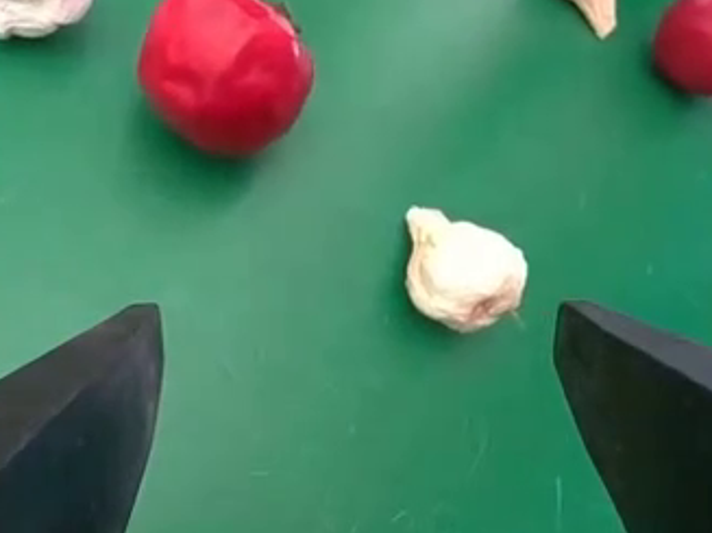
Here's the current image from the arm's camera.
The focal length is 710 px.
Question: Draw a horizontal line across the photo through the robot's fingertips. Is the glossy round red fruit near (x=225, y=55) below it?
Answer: No

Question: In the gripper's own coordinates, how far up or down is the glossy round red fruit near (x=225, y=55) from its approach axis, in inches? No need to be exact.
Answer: 1 in up

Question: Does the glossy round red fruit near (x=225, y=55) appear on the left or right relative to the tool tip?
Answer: Left

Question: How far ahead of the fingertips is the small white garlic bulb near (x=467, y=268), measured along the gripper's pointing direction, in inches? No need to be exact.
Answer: 6 in

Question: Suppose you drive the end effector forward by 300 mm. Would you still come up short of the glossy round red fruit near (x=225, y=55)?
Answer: No

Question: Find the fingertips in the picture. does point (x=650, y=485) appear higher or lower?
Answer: Lower

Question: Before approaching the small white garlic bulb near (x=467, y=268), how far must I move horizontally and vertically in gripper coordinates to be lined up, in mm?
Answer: 58 mm right, 55 mm down

